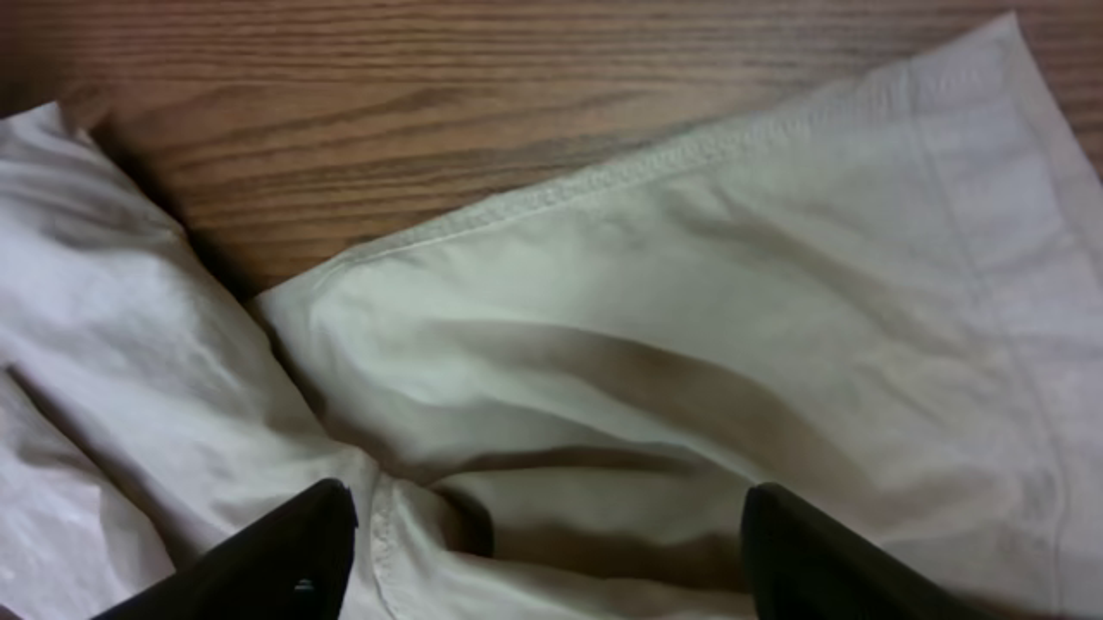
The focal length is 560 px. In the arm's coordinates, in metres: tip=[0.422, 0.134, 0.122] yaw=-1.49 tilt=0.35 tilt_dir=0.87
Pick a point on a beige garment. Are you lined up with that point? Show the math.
Beige garment: pixel (786, 302)
Spot straight below the gripper: (630, 337)
Offset right in the image ≈ 0.055 m
Offset up in the image ≈ 0.017 m
Image right, in the arm's axes = (cos(yaw), sin(yaw)) = (cos(-1.49), sin(-1.49)) = (0.081, -0.997)
Image up, in the arm's axes = (-sin(yaw), cos(yaw)) = (0.997, 0.081)
Move = offset right * image right + offset up * image up = 0.055 * (0.081, -0.997) + 0.017 * (0.997, 0.081) = (0.021, -0.053) m
Goal = tip + move = (0.422, 0.134) + (0.021, -0.053) = (0.443, 0.081) m
Length of the move = sqrt(0.021^2 + (-0.053)^2) = 0.057 m
Lined up (within 0.02 m)? 0.057 >= 0.02, so no
